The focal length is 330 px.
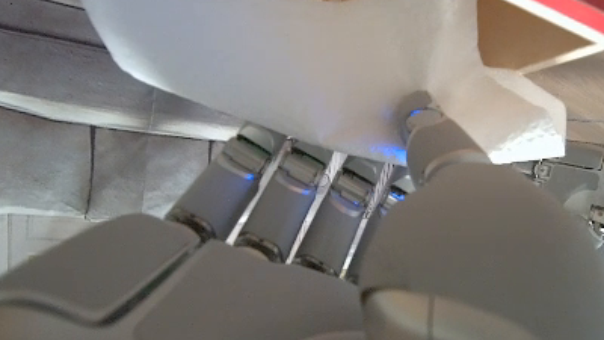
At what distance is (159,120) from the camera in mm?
633

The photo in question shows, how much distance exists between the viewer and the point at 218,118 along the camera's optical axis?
2.115ft

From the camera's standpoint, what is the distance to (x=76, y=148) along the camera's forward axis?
62.5 centimetres

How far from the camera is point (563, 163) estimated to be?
350 millimetres

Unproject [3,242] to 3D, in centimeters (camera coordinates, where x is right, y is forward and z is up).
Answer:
(-46.5, 61.4, -10.9)

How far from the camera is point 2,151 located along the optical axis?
0.59 meters

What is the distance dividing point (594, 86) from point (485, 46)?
348 mm

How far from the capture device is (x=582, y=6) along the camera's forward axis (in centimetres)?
9.8

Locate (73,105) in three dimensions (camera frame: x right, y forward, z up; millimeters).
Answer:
(-358, 609, 94)

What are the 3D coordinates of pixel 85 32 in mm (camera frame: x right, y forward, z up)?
(-336, 605, 200)

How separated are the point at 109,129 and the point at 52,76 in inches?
3.90

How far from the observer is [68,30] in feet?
1.96

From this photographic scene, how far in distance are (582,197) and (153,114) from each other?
65.3 centimetres

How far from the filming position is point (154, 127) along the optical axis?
0.63 meters

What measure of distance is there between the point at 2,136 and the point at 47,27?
16.7cm

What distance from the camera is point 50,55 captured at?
59.2 cm

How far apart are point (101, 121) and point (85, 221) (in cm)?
15.8
